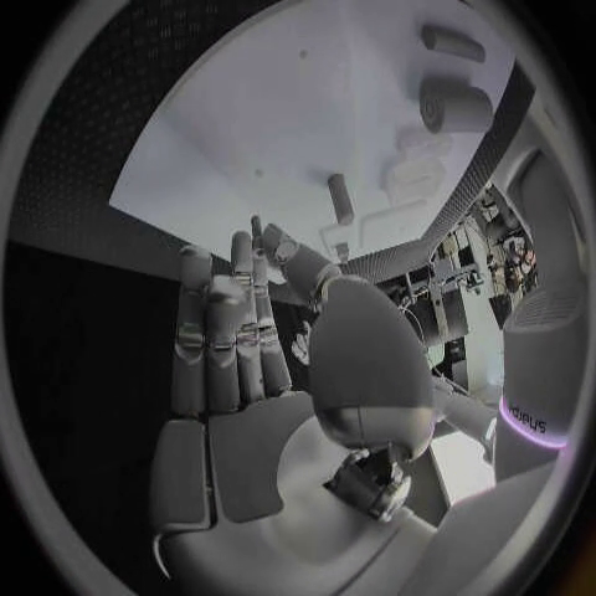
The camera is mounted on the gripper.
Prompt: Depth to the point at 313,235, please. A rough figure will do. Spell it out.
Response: Twenty-four centimetres

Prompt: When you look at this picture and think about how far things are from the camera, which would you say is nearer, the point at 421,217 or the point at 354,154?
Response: The point at 354,154

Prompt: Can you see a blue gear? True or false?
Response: False

